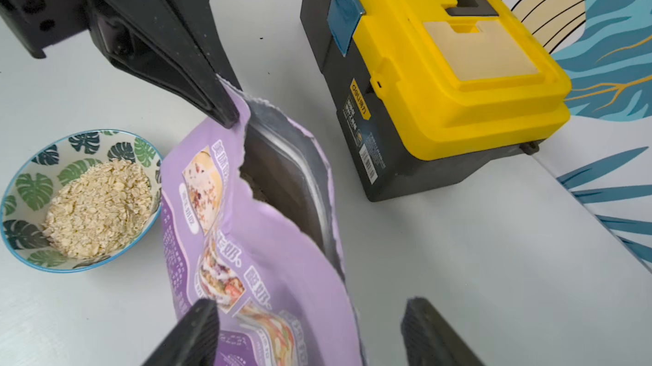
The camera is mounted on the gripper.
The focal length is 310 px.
Estimate depth: the bowl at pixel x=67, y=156. (in centimetres)
29.1 cm.
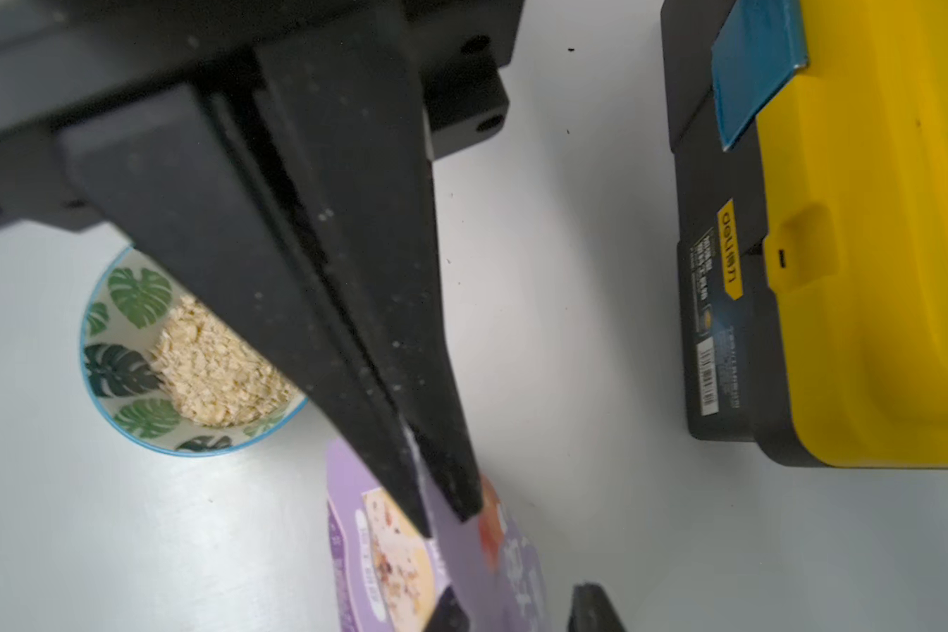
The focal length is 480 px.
Estimate depth: the bowl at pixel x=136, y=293. (in centimetres)
25.5 cm.
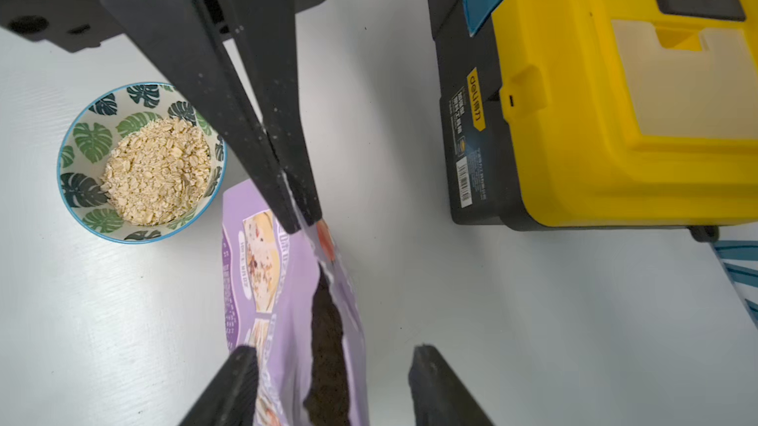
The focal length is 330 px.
Estimate depth: the bowl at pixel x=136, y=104. (in centimetres)
28.2 cm.
